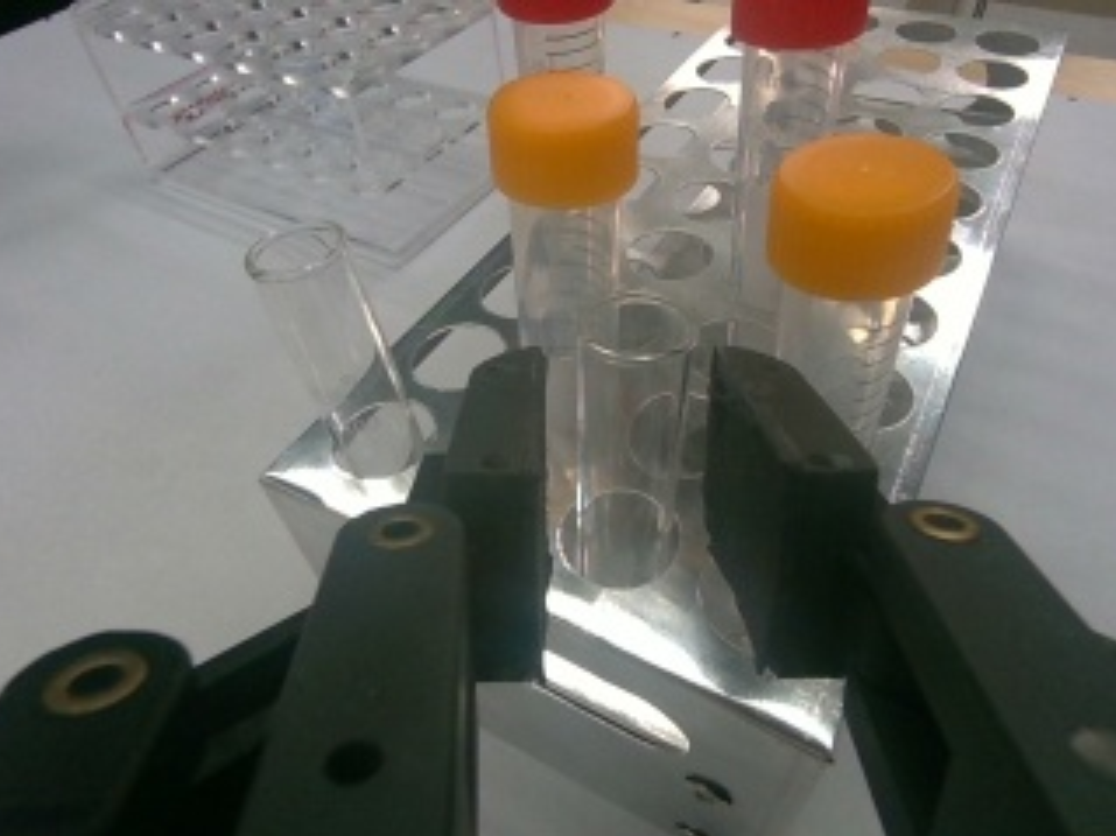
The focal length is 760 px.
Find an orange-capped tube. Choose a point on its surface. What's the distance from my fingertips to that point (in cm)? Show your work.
Where the fingertips would meet: at (633, 463), depth ≈ 11.2 cm
Orange-capped tube: at (865, 201), depth ≈ 8.4 cm
Ahead = object depth - fingertip depth = 8.4 - 11.2 = -2.8 cm
Right of the fingertips ≈ 2.4 cm
Down from the fingertips ≈ -3.1 cm
Total distance = √(ahead² + right² + down²) = √((-2.8)² + 2.4² + (-3.1)²) = 4.8 cm
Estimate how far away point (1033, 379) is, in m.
0.24
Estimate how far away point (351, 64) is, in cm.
25.4
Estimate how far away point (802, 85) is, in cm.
12.3
